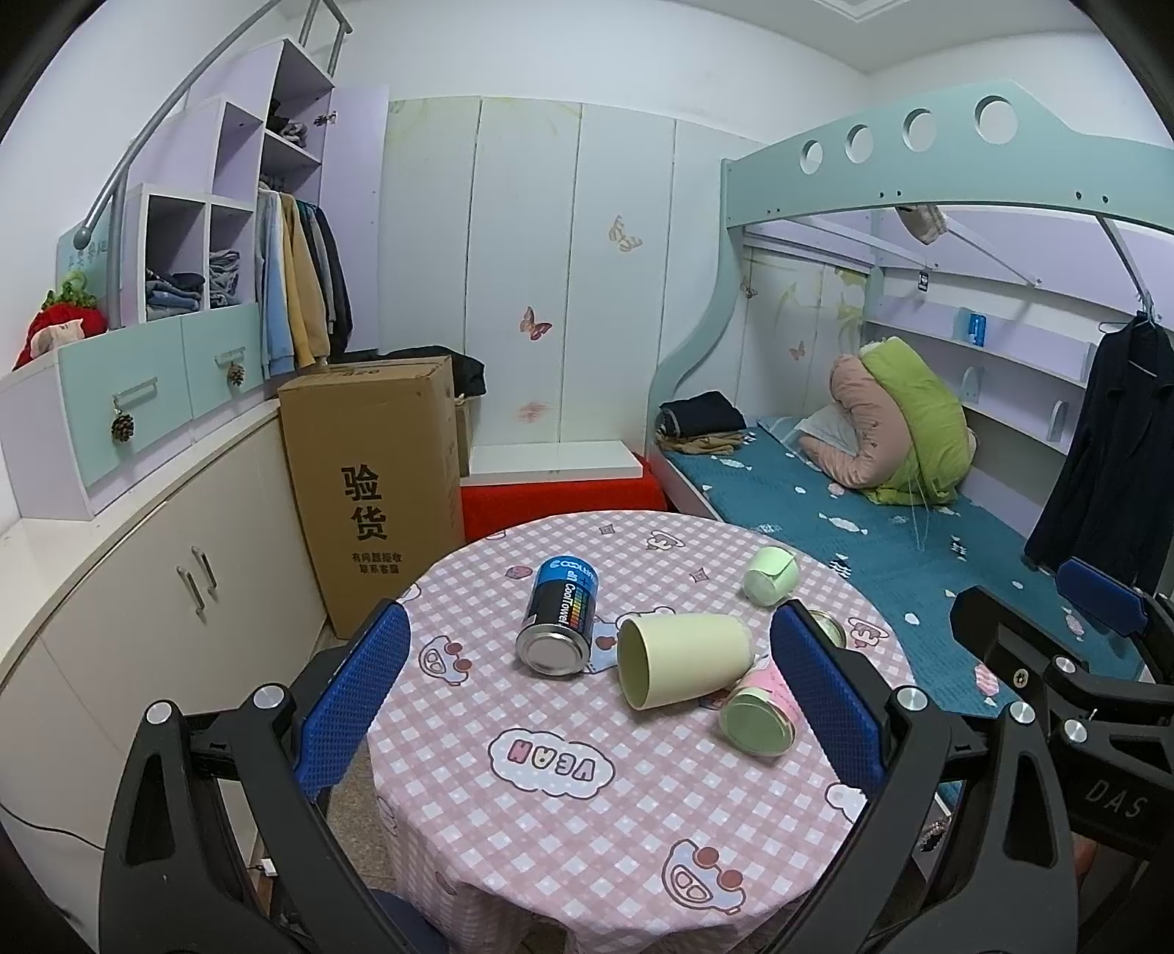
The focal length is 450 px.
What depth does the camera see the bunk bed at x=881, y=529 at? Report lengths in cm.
About 122.0 cm.

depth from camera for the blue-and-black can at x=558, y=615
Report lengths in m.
The depth is 0.377 m.

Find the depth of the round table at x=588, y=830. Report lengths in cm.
It's about 24.7 cm away.

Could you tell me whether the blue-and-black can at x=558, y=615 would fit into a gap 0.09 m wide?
yep

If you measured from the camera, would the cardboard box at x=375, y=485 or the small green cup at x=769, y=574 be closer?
The small green cup is closest.

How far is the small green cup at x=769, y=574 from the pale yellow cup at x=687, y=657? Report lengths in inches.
About 7.1 in apart.

